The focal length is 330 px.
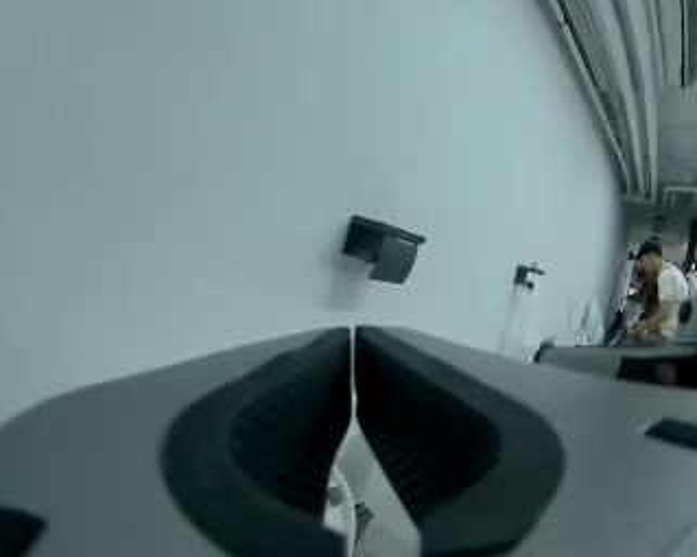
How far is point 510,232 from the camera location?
1387mm

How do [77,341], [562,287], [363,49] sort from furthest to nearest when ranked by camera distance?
[562,287] → [363,49] → [77,341]

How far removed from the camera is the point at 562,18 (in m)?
1.236

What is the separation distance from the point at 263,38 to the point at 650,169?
430.0cm

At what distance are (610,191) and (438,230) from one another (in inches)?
131.18

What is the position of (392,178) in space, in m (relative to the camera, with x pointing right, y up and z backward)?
(0.116, 0.257, -0.830)

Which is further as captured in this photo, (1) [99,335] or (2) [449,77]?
(2) [449,77]

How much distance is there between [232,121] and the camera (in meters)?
0.535

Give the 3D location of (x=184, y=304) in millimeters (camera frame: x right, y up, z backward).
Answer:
(-303, -61, -601)

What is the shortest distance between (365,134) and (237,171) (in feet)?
1.090

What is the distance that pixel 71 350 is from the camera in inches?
19.53

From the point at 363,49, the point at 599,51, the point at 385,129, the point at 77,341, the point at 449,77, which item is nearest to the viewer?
the point at 77,341

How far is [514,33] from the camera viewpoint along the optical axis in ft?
3.495

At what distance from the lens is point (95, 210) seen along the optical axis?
17.75 inches

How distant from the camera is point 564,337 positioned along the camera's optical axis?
2.595 metres

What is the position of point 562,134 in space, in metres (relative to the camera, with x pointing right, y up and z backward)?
(1.296, 0.777, -1.635)

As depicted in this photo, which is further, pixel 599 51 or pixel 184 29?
pixel 599 51

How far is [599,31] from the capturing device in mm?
1328

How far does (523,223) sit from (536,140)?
417 millimetres

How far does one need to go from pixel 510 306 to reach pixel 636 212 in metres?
4.504

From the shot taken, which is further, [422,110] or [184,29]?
[422,110]

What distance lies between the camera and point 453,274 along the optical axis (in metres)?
1.150

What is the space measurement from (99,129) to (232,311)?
0.416 m
